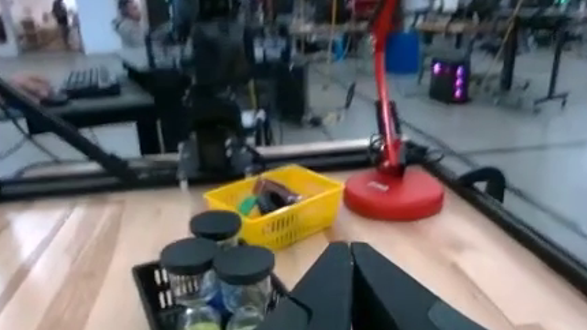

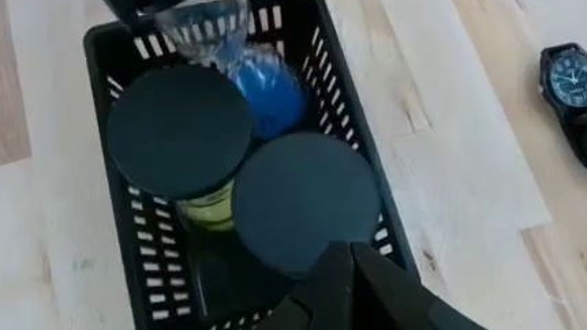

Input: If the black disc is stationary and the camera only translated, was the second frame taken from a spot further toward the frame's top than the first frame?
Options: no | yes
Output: no
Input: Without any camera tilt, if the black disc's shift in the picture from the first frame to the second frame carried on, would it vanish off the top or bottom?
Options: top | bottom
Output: top
